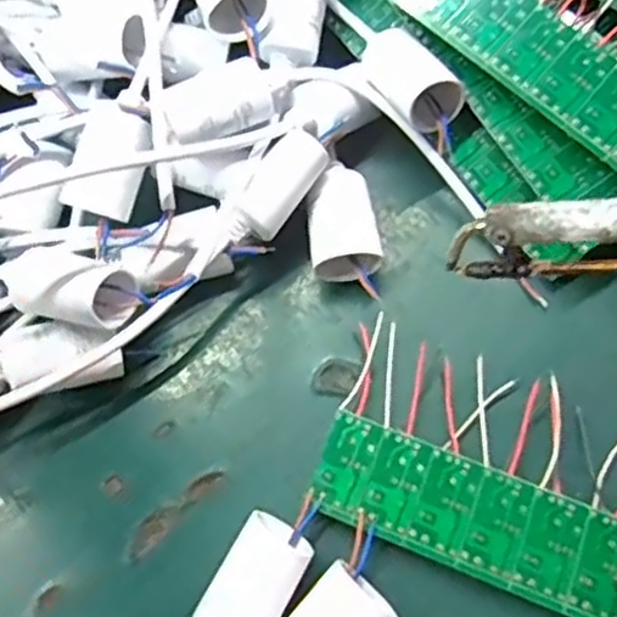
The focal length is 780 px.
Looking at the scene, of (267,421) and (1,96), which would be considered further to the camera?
(1,96)

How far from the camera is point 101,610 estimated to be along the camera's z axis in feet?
1.05

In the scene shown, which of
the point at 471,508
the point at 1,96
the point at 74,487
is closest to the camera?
the point at 471,508

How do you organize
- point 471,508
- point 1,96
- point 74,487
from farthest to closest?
point 1,96 → point 74,487 → point 471,508

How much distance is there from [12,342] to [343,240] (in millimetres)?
140

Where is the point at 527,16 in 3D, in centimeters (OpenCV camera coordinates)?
(9.2, -12.2, 31.3)

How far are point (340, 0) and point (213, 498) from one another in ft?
0.77

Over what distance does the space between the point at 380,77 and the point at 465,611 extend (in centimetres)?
22.0

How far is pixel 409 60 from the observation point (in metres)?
0.33

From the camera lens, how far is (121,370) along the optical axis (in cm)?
33.4

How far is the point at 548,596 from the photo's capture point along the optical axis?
29.3 centimetres

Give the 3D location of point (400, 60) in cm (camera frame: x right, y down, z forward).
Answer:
(4.1, -10.9, 33.2)

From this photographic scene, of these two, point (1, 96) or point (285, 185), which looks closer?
point (285, 185)

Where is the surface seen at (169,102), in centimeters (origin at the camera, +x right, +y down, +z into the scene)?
(-5.7, -8.4, 31.5)

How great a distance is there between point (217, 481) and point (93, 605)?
0.07 meters

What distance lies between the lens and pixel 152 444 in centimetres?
33.8

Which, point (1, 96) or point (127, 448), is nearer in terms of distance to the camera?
point (127, 448)

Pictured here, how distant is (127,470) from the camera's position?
0.34 m

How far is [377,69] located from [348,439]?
0.16 metres

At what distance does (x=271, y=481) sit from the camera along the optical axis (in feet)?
1.07

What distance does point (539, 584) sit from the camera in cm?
29.4

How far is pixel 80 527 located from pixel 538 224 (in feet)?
0.72

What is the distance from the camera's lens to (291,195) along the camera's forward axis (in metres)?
0.32
